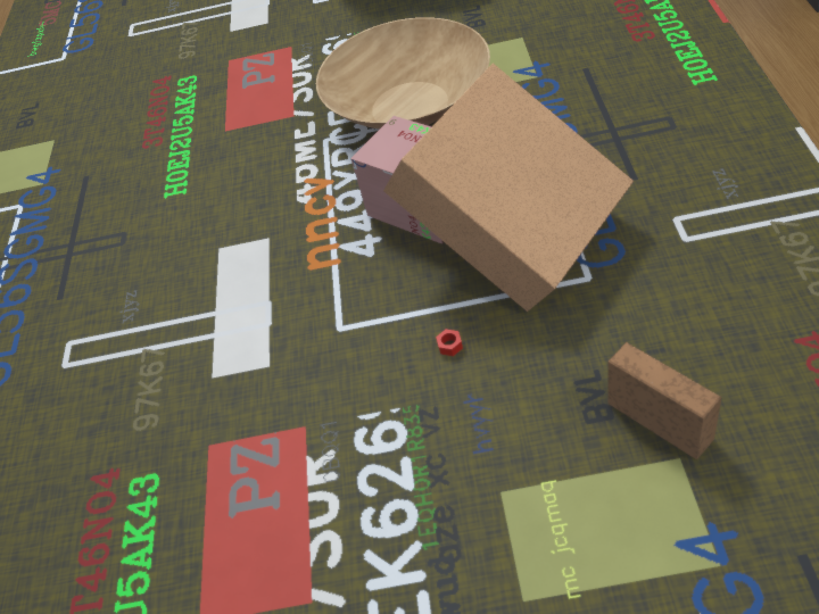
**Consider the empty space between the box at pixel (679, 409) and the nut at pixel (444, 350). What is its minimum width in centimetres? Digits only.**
8.6

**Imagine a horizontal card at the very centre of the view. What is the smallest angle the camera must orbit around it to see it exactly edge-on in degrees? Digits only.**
48

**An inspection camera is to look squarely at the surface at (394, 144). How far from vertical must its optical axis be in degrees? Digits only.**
0

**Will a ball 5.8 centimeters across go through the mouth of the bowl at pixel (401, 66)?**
yes

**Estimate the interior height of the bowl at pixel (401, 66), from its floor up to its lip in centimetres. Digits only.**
3.3

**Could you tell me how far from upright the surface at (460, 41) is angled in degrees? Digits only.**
41

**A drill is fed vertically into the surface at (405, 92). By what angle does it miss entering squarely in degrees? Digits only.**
0

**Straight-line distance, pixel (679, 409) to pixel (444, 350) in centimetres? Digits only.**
13.4

